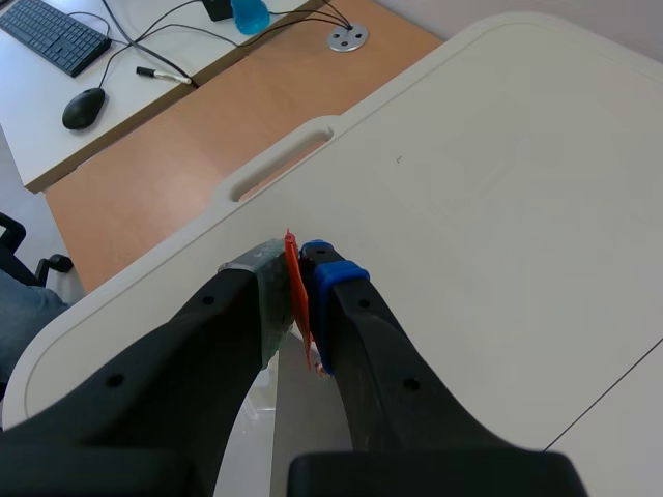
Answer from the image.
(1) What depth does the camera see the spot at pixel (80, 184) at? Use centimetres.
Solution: 69.0cm.
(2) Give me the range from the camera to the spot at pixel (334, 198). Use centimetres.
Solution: 31.7cm.
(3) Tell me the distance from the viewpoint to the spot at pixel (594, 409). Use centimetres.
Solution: 22.1cm.
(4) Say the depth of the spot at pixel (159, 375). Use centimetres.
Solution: 6.6cm.
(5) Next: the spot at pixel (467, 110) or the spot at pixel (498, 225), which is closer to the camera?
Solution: The spot at pixel (498, 225).
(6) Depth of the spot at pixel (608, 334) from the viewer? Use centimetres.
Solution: 23.6cm.
